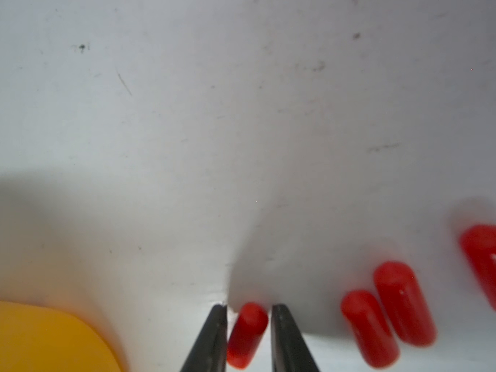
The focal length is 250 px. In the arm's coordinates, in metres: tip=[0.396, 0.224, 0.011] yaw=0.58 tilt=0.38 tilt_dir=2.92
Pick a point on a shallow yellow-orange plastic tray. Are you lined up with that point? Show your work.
Shallow yellow-orange plastic tray: pixel (7, 348)
Where the gripper would land: (244, 319)
Gap right in the picture ~ -0.084 m
Gap up in the picture ~ -0.007 m
Picture right, in the arm's axes = (cos(yaw), sin(yaw)) = (cos(0.58), sin(0.58)) = (0.836, 0.548)
Picture up, in the arm's axes = (-sin(yaw), cos(yaw)) = (-0.548, 0.836)
Move = gap right * picture right + gap up * picture up = -0.084 * (0.836, 0.548) + (-0.007) * (-0.548, 0.836) = (-0.066, -0.052) m
New position = tip + move = (0.396, 0.224) + (-0.066, -0.052) = (0.330, 0.172) m
Length of the move = sqrt((-0.066)**2 + (-0.052)**2) = 0.084 m
Lined up (within 0.02 m)? 0.084 >= 0.02, so no
